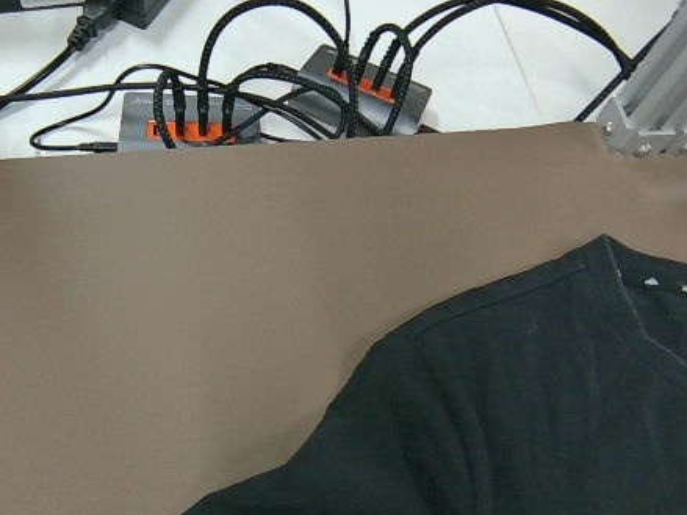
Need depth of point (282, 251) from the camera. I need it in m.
about 0.379 meters

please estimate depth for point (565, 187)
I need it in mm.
about 432 millimeters

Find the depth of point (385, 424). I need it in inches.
about 13.1 inches

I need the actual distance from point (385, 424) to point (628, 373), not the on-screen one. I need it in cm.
about 13.3 centimeters

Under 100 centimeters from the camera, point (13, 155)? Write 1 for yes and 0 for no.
1

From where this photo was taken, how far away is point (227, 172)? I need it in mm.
about 398 millimeters

